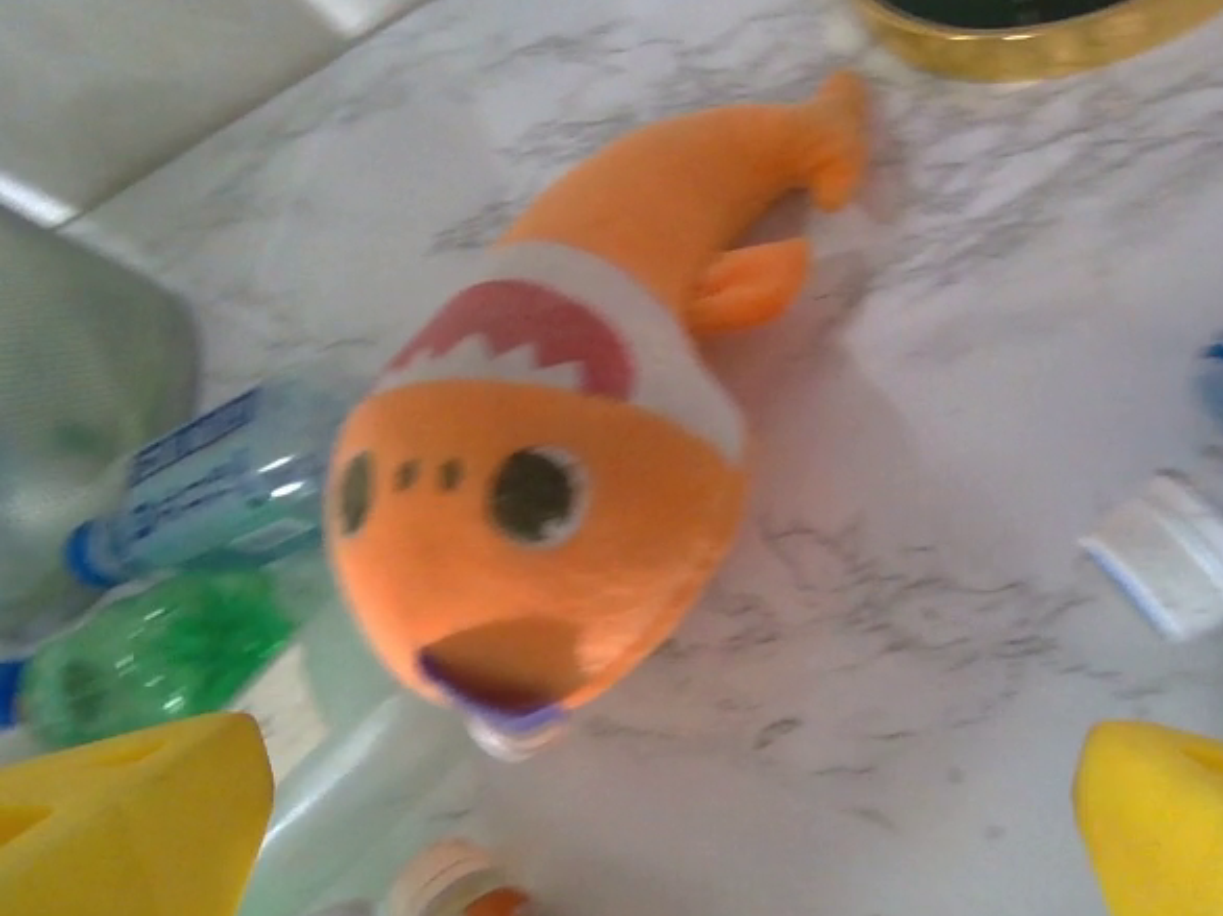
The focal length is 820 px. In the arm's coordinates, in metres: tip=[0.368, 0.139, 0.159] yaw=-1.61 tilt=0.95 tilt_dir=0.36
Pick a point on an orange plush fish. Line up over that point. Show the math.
Orange plush fish: pixel (539, 468)
Going straight down, the gripper lands at: (941, 786)
Error right in the picture ≈ -0.064 m
Error up in the picture ≈ 0.067 m
Picture right, in the arm's axes = (cos(yaw), sin(yaw)) = (cos(-1.61), sin(-1.61)) = (-0.039, -0.999)
Picture up, in the arm's axes = (-sin(yaw), cos(yaw)) = (0.999, -0.039)
Move = error right * picture right + error up * picture up = -0.064 * (-0.039, -0.999) + 0.067 * (0.999, -0.039) = (0.069, 0.061) m
Target = tip + move = (0.368, 0.139) + (0.069, 0.061) = (0.437, 0.200) m
Distance to move = sqrt(0.069^2 + 0.061^2) = 0.092 m
Lined up to begin with (within 0.02 m)? 0.092 >= 0.02, so no
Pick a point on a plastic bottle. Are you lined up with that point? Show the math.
Plastic bottle: pixel (224, 489)
Going straight down, the gripper lands at: (941, 786)
Error right in the picture ≈ -0.228 m
Error up in the picture ≈ 0.099 m
Picture right, in the arm's axes = (cos(yaw), sin(yaw)) = (cos(-1.61), sin(-1.61)) = (-0.039, -0.999)
Picture up, in the arm's axes = (-sin(yaw), cos(yaw)) = (0.999, -0.039)
Move = error right * picture right + error up * picture up = -0.228 * (-0.039, -0.999) + 0.099 * (0.999, -0.039) = (0.108, 0.224) m
Target = tip + move = (0.368, 0.139) + (0.108, 0.224) = (0.476, 0.363) m
Distance to move = sqrt(0.108^2 + 0.224^2) = 0.249 m
Lined up (within 0.02 m)? 0.249 >= 0.02, so no
